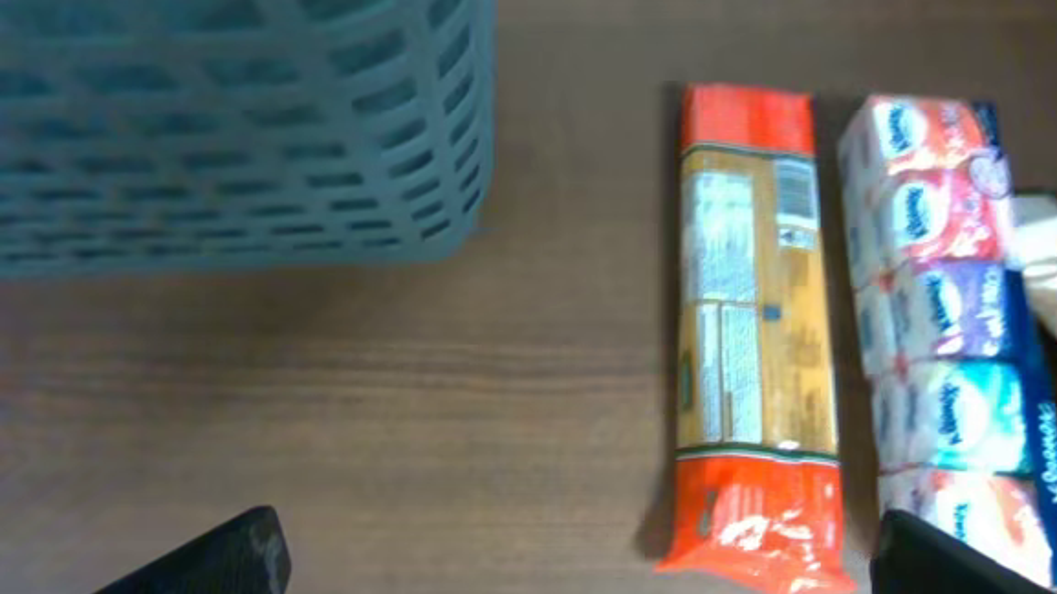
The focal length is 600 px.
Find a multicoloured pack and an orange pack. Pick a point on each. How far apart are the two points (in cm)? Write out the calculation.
Multicoloured pack: pixel (971, 450), depth ~ 27.3 cm
Orange pack: pixel (759, 495), depth ~ 28.8 cm
Gap in the image plane ~ 9.8 cm
Depth gap = 28.8 - 27.3 = 1.5 cm
Straight-line distance = sqrt(gap in the image plane**2 + depth gap**2) = sqrt(9.8**2 + 1.5**2) = 9.9 cm
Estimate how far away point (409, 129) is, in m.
0.221
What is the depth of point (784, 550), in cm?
28.4
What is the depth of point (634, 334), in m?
0.352
